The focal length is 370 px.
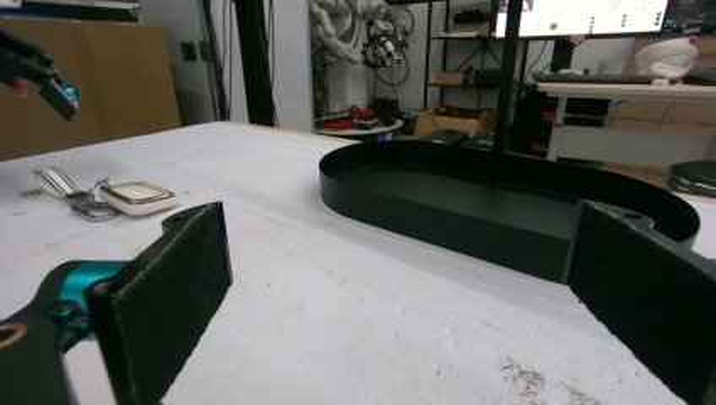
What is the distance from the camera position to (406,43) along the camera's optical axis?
325.0 centimetres

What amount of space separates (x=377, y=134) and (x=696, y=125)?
1.919 metres

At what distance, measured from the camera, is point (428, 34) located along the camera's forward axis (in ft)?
10.529

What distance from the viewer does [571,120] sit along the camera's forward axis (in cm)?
231.0

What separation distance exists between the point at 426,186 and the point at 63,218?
327mm

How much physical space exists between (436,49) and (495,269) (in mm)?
3450

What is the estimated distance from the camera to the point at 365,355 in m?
0.171

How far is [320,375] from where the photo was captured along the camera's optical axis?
0.161 m

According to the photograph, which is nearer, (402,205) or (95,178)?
(402,205)

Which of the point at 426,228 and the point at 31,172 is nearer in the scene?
the point at 426,228

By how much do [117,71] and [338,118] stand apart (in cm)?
163.1

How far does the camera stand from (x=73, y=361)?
0.169 meters

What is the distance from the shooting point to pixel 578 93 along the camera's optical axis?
1227 mm

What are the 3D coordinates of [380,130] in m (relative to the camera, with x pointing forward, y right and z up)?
(3.003, 0.188, 0.581)

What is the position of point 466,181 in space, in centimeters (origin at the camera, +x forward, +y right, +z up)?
(37.6, 11.2, 2.1)

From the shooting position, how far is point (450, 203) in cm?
32.8

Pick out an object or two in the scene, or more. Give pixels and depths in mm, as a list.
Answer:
- black oval tray [507, 210]: 313 mm
- dark post [505, 83]: 322 mm

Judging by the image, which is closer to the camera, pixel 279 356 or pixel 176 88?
pixel 279 356
